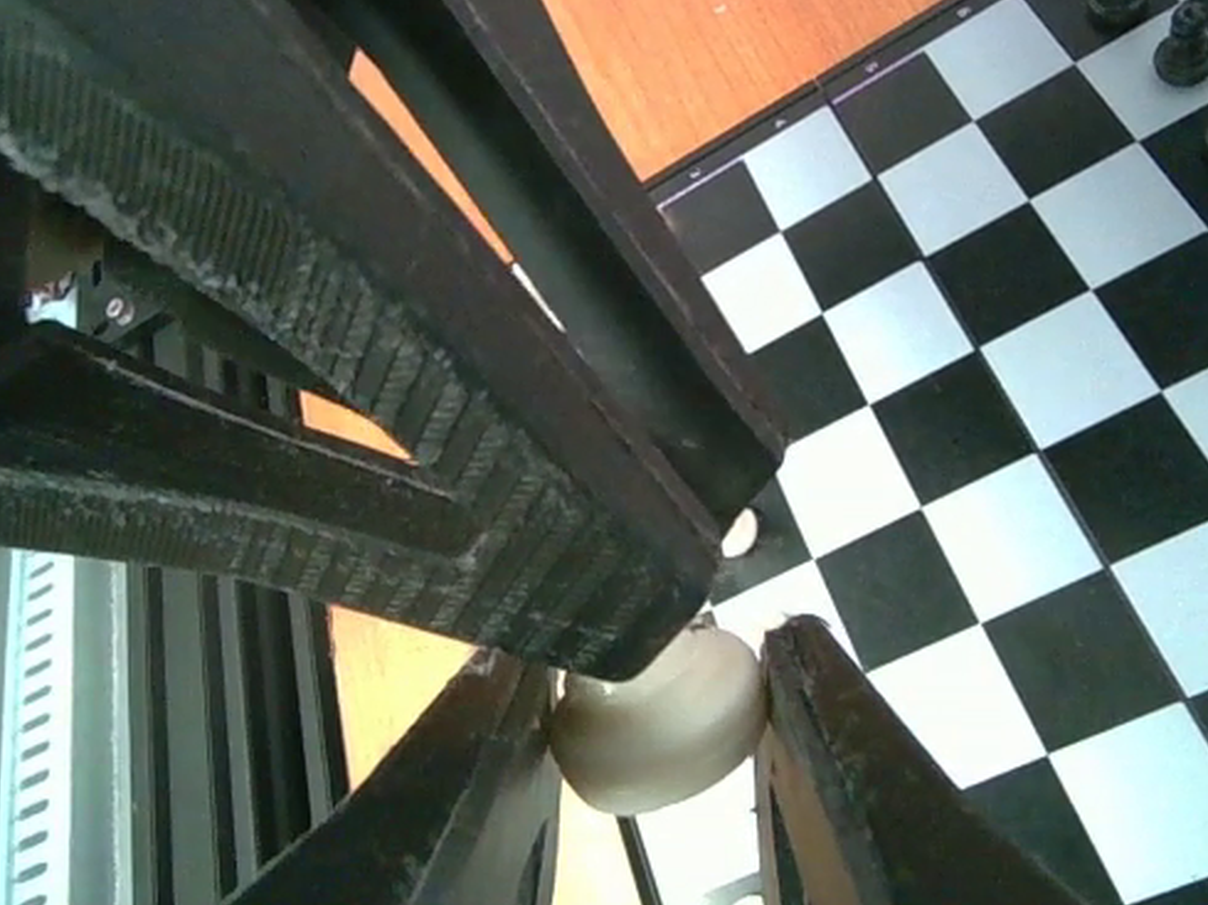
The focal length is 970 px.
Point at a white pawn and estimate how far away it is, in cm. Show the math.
Pixel: (642, 743)
Opposite edges: (561, 765), (759, 683)
Span in the image = √((759 - 561)² + (765 - 683)²) = 214 px
Real span ≈ 1.9 cm
Depth = focal length · real span / span in the image = 970 · 1.9 / 214 = 8.6 cm
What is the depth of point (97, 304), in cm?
45.3
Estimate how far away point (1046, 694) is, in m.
0.222
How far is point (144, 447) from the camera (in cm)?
7.5
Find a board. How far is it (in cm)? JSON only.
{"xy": [1098, 501], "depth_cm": 23.2}
